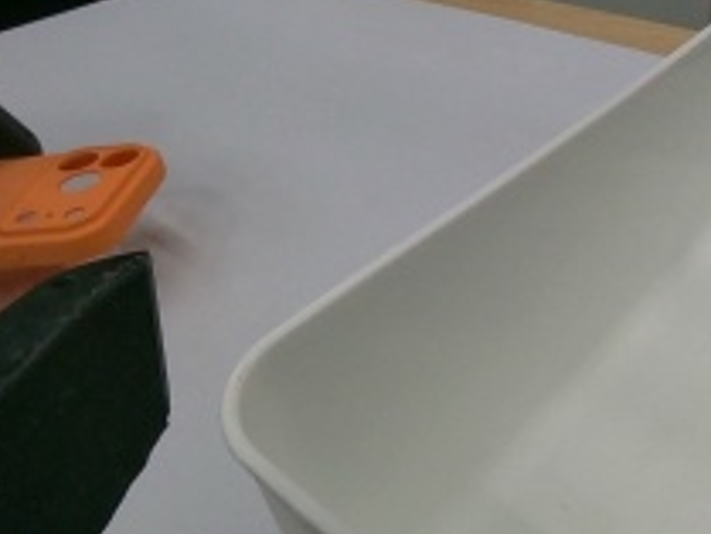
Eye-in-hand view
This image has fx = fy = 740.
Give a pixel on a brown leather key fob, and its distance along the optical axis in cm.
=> not found
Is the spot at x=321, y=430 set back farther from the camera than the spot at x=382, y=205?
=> no
